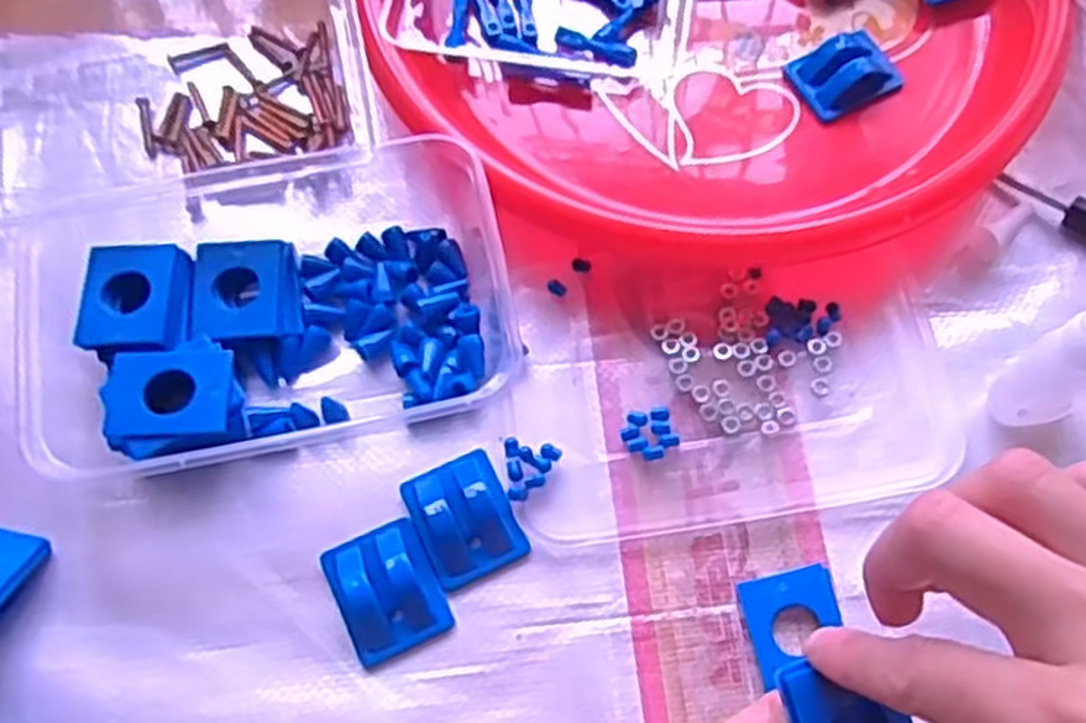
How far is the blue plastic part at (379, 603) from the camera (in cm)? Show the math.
Opposite edges: (361, 535), (413, 648)
True size ≈ 4.4 cm
Apparent size = √((413 - 361)² + (648 - 535)²) = 124 px
Focal length ≈ 960 px
Depth = focal length · true size / apparent size = 960 · 4.4 / 124 = 34.1 cm
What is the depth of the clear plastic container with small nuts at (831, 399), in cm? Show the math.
Opposite edges: (512, 426), (942, 358)
True size ≈ 16.6 cm
Apparent size = √((942 - 512)² + (426 - 358)²) = 435 px
Depth = focal length · true size / apparent size = 960 · 16.6 / 435 = 36.6 cm
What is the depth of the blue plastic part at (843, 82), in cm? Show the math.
Opposite edges: (798, 98), (886, 53)
True size ≈ 4.2 cm
Apparent size = √((886 - 798)² + (98 - 53)²) = 99 px
Depth = focal length · true size / apparent size = 960 · 4.2 / 99 = 40.7 cm
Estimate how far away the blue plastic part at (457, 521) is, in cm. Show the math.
Opposite edges: (438, 467), (489, 575)
True size ≈ 4.3 cm
Apparent size = √((489 - 438)² + (575 - 467)²) = 119 px
Depth = focal length · true size / apparent size = 960 · 4.3 / 119 = 34.7 cm
